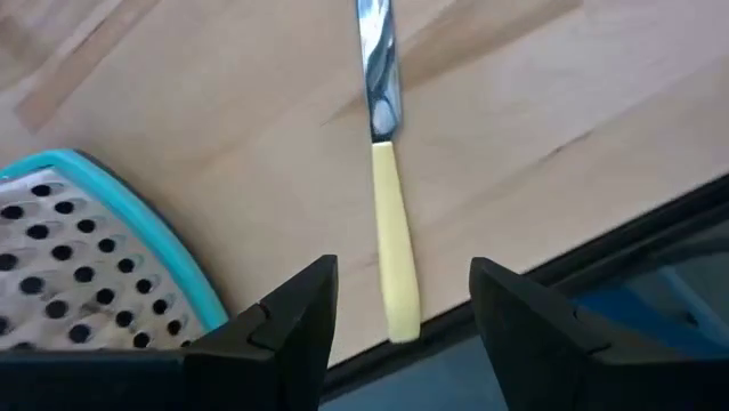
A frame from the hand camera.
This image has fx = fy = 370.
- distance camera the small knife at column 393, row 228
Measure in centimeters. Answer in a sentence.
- The small knife at column 393, row 228 sits 18.8 centimeters from the camera.
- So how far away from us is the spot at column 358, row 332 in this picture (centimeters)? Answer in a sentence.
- The range from the camera to the spot at column 358, row 332 is 22.2 centimeters.
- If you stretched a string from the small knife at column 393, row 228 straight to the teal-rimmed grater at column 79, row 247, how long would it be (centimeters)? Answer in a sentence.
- In the real scene, the small knife at column 393, row 228 and the teal-rimmed grater at column 79, row 247 are separated by 14.3 centimeters, point to point.
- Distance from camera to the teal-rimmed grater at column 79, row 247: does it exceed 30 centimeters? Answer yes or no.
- No
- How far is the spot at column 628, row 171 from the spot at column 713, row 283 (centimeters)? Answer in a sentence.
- The distance separating the spot at column 628, row 171 and the spot at column 713, row 283 is roughly 7.8 centimeters.
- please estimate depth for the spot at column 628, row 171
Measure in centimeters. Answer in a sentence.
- Along the camera's viewing axis, the spot at column 628, row 171 is 17.7 centimeters out.
